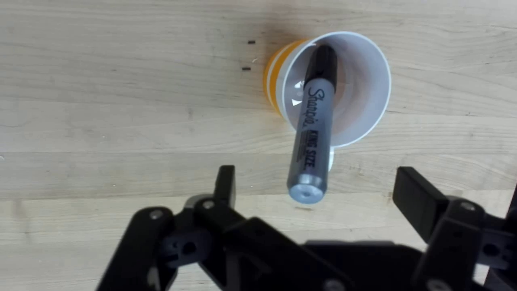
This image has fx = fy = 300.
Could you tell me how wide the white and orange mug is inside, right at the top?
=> ~0.066 metres.
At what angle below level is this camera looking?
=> ~71°.
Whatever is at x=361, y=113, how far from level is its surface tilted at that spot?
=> ~77°.
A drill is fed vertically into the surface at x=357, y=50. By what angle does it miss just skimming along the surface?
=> ~7°.
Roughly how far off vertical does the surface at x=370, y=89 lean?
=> ~8°.
